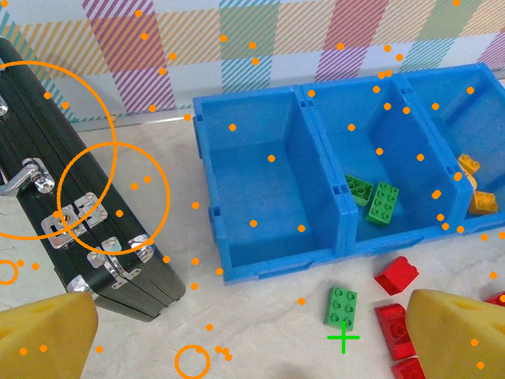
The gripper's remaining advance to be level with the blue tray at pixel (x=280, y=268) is 23.2 centimeters.
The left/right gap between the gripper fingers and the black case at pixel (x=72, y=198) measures 13.2 centimeters to the left.
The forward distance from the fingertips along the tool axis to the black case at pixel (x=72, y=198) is 13.7 centimeters.
